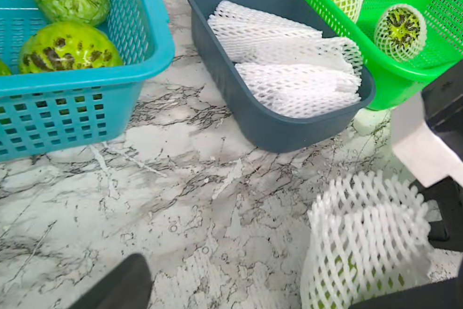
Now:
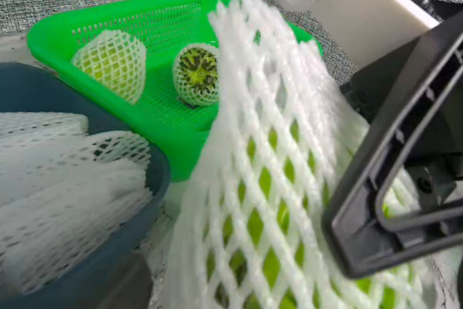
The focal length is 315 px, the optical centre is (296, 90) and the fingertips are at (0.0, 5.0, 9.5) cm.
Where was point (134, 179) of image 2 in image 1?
[352, 82]
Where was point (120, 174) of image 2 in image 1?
[343, 74]
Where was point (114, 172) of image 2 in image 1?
[340, 71]
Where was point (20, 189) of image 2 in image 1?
[285, 58]
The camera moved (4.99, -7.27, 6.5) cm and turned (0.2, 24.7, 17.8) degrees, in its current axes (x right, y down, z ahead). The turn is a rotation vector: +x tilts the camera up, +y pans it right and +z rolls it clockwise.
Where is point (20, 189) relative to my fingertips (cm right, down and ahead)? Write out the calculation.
In image 1: (285, 58)
Lens distortion: small
Corrected for the turn = (285, 58) rotated by (-0.2, -24.7, -17.8) degrees = (129, 84)
Shift in x = 129 - 20 = 109 px
Pixels from centre = 129 - 296 = -167 px
Depth = (focal length × move right - pixels from centre × move ahead) / shift = (315 × 4.99 - (-167) × 6.5) / 109 = (1571.85 - (-1085.5)) / 109 = 2657.35 / 109 = 24.4 cm
Right of the camera ≈ -21.5 cm
Down from the camera ≈ 7.2 cm
Offset = (right, down, depth) - fingertips = (-21.5, 7.2, 24.4) - (0.0, 5.0, 9.5) = (-21.5, 2.2, 14.9) cm
Is that point where the fingertips would close? no
